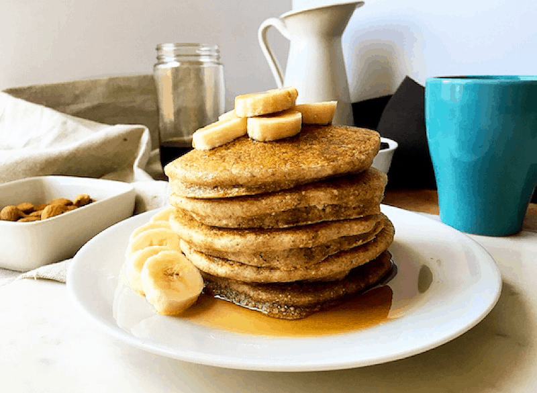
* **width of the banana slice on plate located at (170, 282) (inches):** 1.3
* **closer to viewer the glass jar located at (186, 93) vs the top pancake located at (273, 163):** top pancake
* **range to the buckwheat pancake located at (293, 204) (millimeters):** 391
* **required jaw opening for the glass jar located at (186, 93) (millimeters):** 69
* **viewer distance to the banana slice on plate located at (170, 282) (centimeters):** 39.7
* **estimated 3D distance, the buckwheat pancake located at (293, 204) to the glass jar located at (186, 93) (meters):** 0.407
